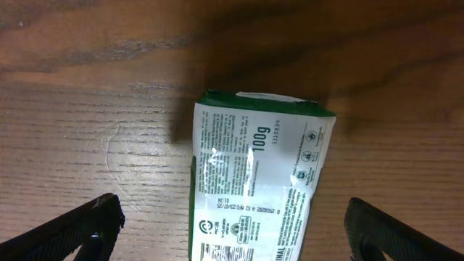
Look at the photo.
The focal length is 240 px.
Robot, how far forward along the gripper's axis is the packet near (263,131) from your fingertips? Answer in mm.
10 mm
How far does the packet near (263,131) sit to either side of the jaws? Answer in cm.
1.3 cm right
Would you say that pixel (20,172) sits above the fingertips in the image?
yes
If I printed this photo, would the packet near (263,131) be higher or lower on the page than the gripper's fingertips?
higher
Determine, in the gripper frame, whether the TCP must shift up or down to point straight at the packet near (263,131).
up
